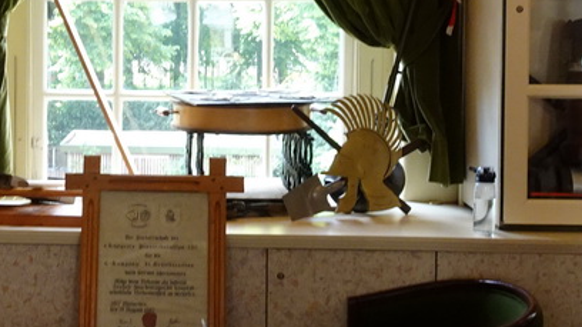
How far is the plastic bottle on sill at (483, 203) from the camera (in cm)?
363.9
